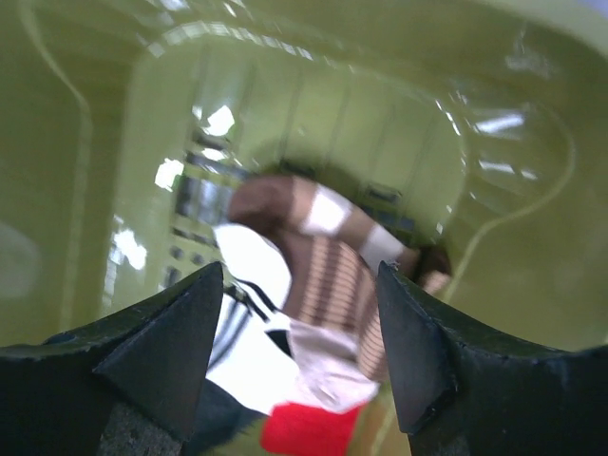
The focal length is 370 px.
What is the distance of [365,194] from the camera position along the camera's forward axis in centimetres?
27.1

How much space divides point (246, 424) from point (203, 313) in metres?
0.239

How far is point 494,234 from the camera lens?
22.6 centimetres

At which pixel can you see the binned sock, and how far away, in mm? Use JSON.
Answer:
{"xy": [328, 275], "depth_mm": 260}

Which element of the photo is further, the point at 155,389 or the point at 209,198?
the point at 209,198

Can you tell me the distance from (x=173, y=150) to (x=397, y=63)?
0.528 ft

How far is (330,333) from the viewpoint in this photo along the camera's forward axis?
0.274 m

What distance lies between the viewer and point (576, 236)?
16.5 cm

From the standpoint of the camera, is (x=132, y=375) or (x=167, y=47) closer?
(x=132, y=375)

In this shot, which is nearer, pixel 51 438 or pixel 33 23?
pixel 51 438

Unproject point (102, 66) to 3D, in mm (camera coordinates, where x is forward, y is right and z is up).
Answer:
(212, -120, 92)

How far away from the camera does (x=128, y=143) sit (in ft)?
0.847

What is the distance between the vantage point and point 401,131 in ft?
0.839

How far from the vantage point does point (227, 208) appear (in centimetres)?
25.3

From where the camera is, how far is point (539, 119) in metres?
0.172

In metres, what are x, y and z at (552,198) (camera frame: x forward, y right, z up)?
(0.180, 0.117, 0.014)

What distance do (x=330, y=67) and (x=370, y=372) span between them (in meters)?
0.205

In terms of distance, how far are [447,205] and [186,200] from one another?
7.55 inches
